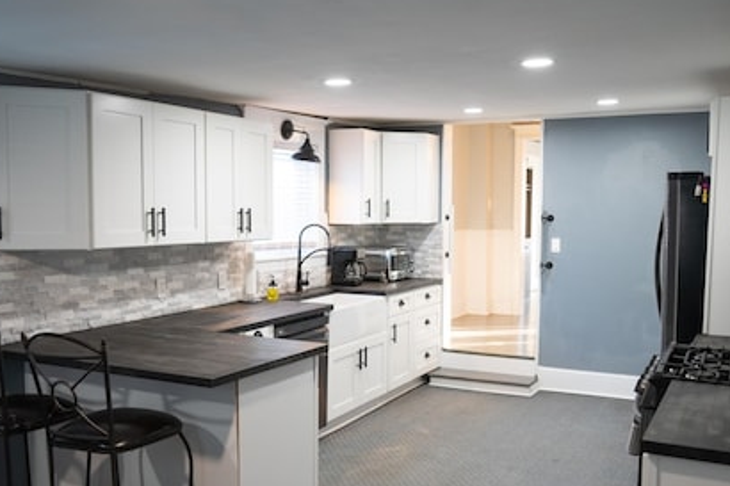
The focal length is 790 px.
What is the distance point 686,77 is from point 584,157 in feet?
6.65

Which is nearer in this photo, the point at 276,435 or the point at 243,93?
the point at 276,435

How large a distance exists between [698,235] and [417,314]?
7.61ft

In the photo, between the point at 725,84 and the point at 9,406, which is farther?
the point at 725,84

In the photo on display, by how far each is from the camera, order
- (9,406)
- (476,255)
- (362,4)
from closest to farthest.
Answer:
1. (362,4)
2. (9,406)
3. (476,255)

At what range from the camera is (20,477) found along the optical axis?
3800 mm

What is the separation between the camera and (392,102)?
203 inches

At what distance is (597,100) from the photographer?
17.0 feet

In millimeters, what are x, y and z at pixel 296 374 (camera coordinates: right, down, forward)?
(-307, 592, 3507)

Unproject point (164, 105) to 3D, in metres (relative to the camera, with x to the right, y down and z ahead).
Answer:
(-1.06, -0.72, 4.20)

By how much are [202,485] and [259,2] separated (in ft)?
6.39

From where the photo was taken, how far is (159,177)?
4.19 meters

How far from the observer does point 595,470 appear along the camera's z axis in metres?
4.51

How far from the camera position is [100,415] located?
10.1ft

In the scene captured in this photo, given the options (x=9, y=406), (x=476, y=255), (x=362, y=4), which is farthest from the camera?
(x=476, y=255)

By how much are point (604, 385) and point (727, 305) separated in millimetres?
2042

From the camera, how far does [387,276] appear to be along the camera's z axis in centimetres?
638

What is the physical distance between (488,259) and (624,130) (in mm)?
3521

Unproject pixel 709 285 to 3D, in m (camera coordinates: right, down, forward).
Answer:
(1.92, 0.24, 4.35)

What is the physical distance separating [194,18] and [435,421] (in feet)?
11.9

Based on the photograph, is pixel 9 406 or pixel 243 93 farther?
pixel 243 93

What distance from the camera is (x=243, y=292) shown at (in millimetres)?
5261

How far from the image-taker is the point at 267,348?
11.5ft
